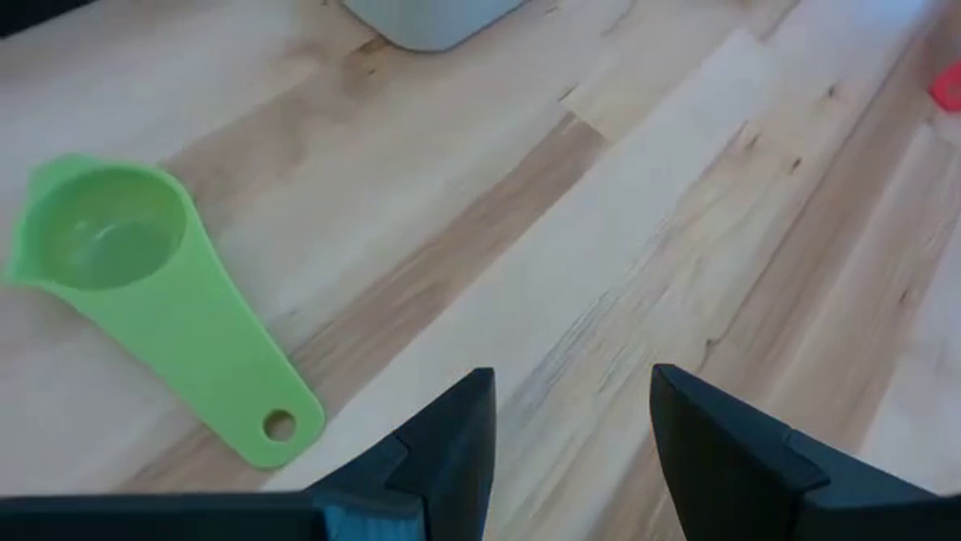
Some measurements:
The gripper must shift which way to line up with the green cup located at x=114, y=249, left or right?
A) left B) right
A)
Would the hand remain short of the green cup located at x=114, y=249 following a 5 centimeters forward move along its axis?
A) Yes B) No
A)
